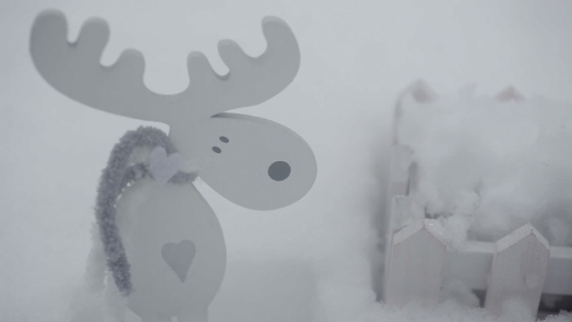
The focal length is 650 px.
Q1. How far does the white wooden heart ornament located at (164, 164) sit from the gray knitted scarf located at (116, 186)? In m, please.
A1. 0.020 meters.

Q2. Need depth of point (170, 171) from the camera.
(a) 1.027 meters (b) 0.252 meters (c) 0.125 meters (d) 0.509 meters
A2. (b)

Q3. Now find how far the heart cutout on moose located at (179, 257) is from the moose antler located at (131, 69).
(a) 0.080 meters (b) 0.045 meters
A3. (a)

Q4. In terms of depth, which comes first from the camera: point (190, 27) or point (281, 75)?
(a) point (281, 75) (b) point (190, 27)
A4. (a)

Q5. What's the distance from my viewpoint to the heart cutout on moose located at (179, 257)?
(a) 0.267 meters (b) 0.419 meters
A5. (a)

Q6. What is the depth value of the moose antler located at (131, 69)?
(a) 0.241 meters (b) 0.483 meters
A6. (a)

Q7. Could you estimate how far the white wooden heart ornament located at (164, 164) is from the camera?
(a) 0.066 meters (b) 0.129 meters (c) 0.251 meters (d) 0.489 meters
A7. (c)

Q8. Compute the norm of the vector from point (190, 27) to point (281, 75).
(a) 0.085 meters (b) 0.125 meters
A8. (b)

